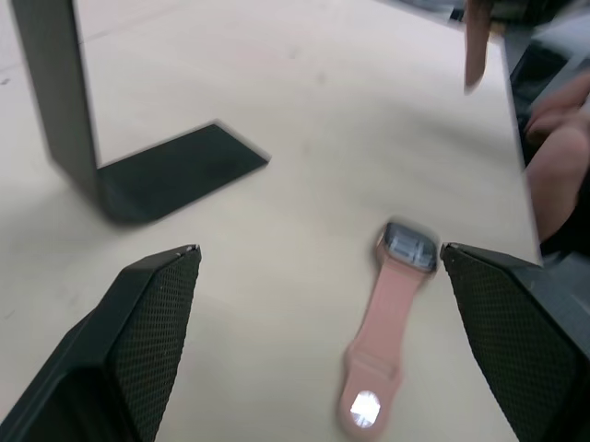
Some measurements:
Operator: Does pixel (145, 424) lie beyond 3 centimetres of the camera?
Robot: Yes.
Operator: Please report the distance between the lens and pixel (403, 269). Reply in plain English.
Robot: Pixel (403, 269) sits about 20.5 centimetres away.
Operator: Please report the distance between the lens and pixel (152, 392). Reply in plain English.
Robot: Looks like 6.9 centimetres.
Operator: Tell me the distance from the viewpoint to pixel (139, 221). Reply in plain English.
Robot: It's roughly 19.1 centimetres from the lens.
Operator: Give me the depth of pixel (365, 401). Reply in plain English.
Robot: I'd say 14.8 centimetres.
